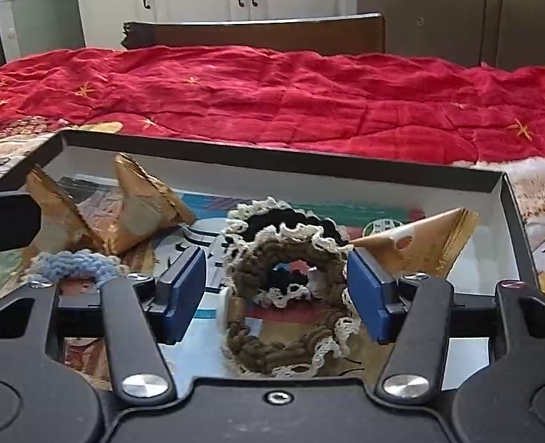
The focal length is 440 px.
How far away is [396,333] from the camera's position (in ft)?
0.317

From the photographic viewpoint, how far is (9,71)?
55.8cm

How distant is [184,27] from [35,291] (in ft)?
2.416

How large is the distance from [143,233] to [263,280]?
8.1 cm

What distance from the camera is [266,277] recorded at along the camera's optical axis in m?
0.218

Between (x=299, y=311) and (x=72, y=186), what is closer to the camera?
(x=299, y=311)

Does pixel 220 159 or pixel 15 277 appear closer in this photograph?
pixel 15 277

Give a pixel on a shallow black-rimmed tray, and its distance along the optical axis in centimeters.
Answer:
(280, 154), 27.8 centimeters

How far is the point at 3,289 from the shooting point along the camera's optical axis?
0.752ft

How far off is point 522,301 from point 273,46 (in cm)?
70.3

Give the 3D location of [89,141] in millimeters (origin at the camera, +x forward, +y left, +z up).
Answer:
(314, 138, 56)

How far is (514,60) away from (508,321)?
4.463 feet

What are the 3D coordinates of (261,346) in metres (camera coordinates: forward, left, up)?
(0.188, 0.005, -0.054)

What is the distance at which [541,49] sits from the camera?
109.2cm

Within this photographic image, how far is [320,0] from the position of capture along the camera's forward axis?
154.2cm

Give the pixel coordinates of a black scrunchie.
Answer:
(280,222)

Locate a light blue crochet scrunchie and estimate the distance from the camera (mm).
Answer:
(77, 266), 231 mm

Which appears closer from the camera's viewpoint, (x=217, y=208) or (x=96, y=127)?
(x=217, y=208)

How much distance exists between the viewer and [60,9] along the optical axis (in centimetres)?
189.0

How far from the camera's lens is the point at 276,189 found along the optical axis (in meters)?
0.285
